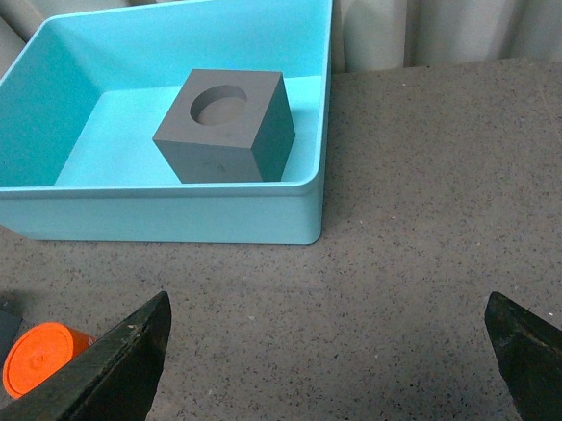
Q1. What's the depth to the point at (395,66), in centimeters?
A1. 43.7 centimetres

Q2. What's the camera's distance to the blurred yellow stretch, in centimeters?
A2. no blurred yellow stretch in view

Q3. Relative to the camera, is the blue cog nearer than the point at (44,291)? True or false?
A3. not in the image

Q4. At which pixel can you see a cylinder, and how far away, in centimeters?
A4. (43,360), 23.1 centimetres

Q5. Quick check: how far is the point at (286,369) from the round-recess cube at pixel (226,125), in centimeters?
A5. 19.4 centimetres

